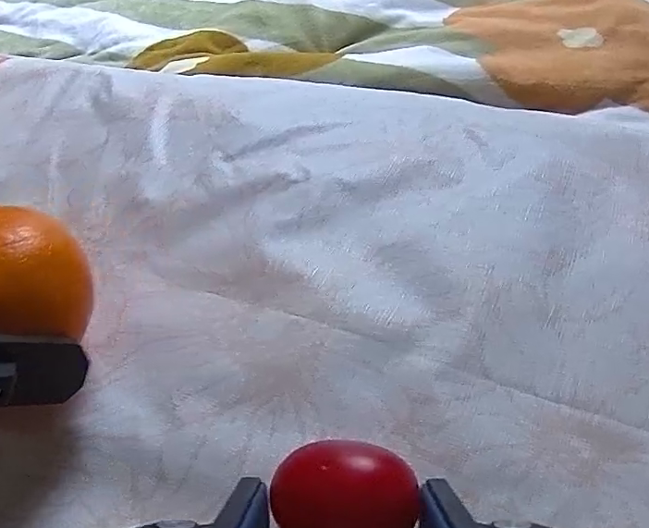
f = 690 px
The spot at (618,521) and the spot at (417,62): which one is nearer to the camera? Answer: spot at (618,521)
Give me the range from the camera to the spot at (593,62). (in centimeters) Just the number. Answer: 63.7
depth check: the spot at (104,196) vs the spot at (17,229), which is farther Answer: spot at (104,196)
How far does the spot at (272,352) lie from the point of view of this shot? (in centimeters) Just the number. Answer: 20.1
